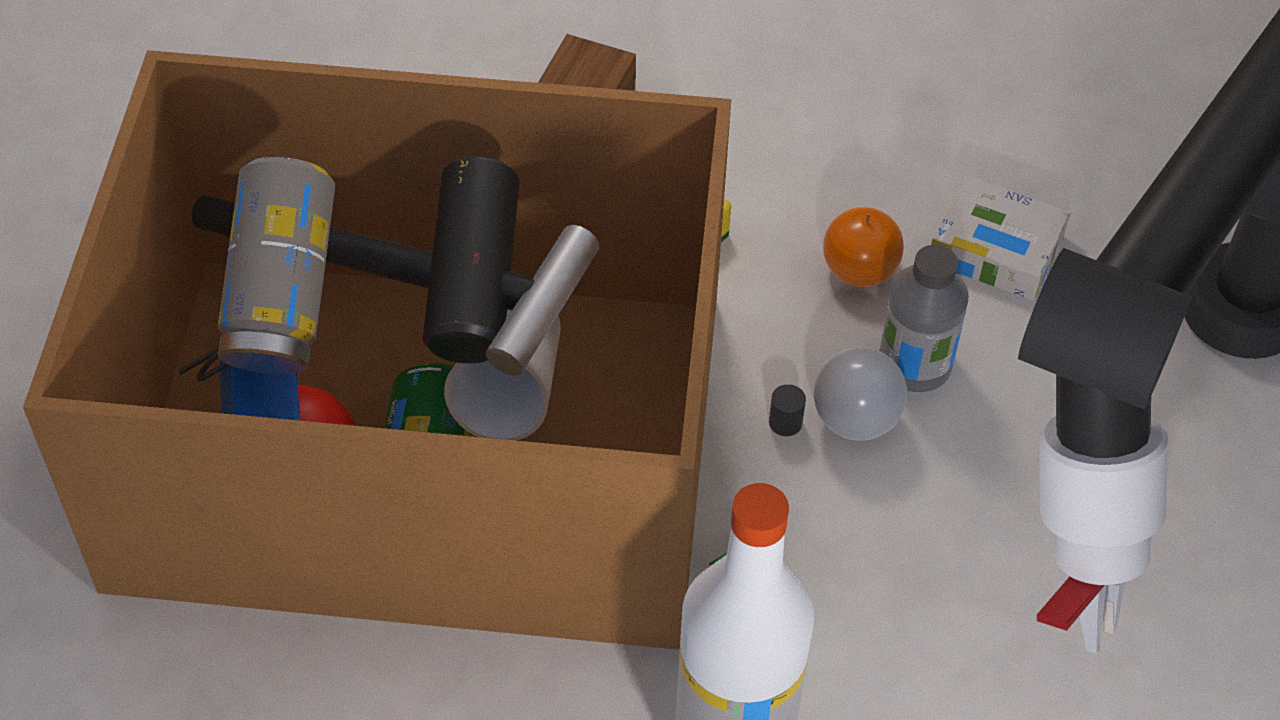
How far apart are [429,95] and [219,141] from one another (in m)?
0.168

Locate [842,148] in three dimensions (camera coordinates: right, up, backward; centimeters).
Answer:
(16.4, 17.1, -162.5)

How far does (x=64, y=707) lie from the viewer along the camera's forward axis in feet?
4.329

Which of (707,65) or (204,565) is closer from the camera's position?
(204,565)

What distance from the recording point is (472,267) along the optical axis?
1.307 m

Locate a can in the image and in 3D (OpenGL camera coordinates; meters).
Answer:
(470, 258), at (-0.110, 0.066, -1.309)

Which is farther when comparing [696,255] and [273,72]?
[696,255]

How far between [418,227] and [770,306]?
0.893 feet

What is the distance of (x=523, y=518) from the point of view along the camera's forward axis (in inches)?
48.72

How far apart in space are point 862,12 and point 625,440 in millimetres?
489

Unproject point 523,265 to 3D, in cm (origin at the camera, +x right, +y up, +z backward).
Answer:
(-8.7, 7.1, -150.4)

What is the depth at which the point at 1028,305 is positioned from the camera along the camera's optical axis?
1.532m

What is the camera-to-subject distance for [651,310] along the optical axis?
4.985 ft

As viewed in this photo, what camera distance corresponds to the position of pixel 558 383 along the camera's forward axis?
1.478m

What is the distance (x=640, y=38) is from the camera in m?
1.696

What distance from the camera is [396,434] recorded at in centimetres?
118.6

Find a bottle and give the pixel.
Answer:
(746, 622)

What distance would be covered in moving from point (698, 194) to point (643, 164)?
0.048 meters

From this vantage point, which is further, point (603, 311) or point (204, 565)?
point (603, 311)
